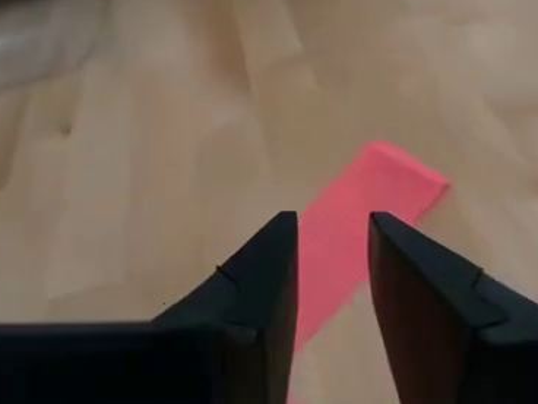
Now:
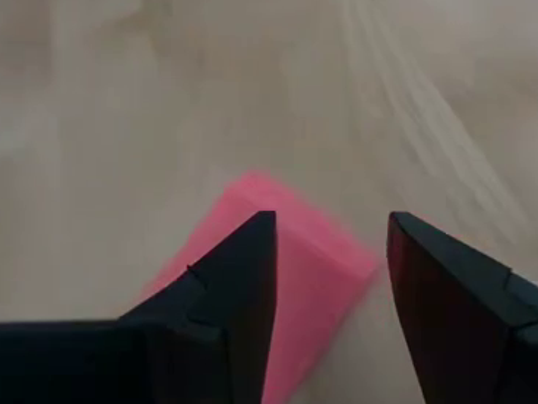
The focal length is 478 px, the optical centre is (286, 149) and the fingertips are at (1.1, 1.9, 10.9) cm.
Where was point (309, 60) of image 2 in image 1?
[409, 87]
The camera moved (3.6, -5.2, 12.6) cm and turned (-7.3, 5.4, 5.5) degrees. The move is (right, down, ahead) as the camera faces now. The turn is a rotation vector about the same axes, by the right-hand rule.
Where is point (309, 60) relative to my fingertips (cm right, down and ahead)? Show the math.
Match in image 1: (409, 87)
Lens distortion: small
Without the rotation = (409, 87) rotated by (7.3, -5.4, -5.5) degrees = (355, 16)
Disparity in x = 355 − 309 = 46 px
Pixels from centre = 355 − 286 = 69 px
Depth = (focal length × move right − pixels from centre × move ahead) ÷ disparity = (478 × 3.6 − 69 × 12.6) ÷ 46 = (1720.8 − 869.4) ÷ 46 = 851.4 ÷ 46 = 18.5 cm
Right of the camera = (x − centre x) × depth ÷ focal length = (309 − 286) × 18.5 ÷ 478 = 0.9 cm
Down from the camera = (y − centre y) × depth ÷ focal length = (60 − 149) × 18.5 ÷ 478 = -3.4 cm
Offset = (right, down, depth) − fingertips = (0.9, -3.4, 18.5) − (1.1, 1.9, 10.9) = (-0.2, -5.3, 7.6) cm
Would the fingertips close on that exact spot? no
